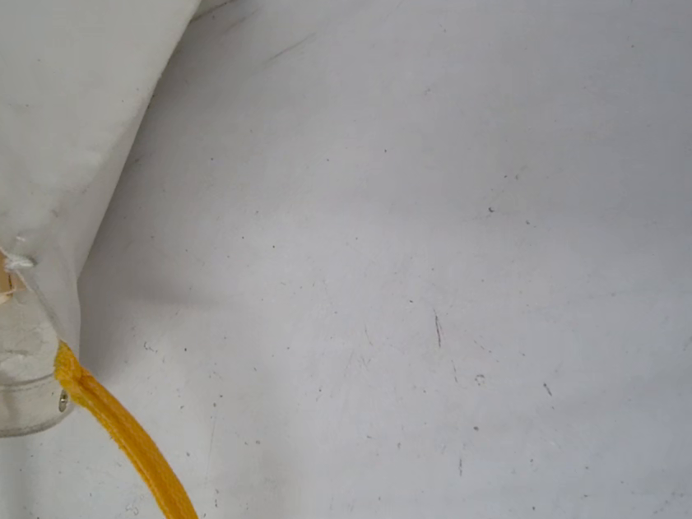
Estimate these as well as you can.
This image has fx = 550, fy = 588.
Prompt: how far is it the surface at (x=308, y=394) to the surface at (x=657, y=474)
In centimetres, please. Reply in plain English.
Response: About 15.2 centimeters apart.

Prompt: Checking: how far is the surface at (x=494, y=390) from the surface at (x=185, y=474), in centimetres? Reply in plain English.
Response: Estimated: 16.4 centimeters.

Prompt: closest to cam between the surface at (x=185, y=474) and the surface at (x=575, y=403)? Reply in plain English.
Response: The surface at (x=575, y=403) is closer to the camera.

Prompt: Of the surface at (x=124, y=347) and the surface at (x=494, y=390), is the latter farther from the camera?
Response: no

